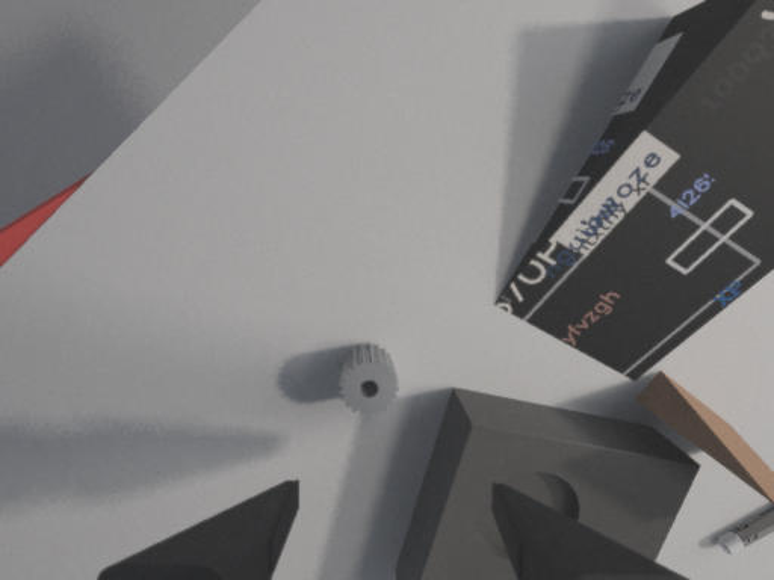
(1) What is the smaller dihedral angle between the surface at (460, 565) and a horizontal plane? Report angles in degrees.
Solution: 0 degrees
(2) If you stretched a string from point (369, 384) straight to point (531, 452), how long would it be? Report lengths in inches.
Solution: 3 inches
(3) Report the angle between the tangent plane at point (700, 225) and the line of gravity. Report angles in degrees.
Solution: 70 degrees
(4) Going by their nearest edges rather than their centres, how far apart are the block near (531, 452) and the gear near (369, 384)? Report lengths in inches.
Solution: 1 inch
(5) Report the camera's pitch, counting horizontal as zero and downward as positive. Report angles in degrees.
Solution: 75 degrees
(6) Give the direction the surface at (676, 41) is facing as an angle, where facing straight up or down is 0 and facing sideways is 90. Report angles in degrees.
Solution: 90 degrees
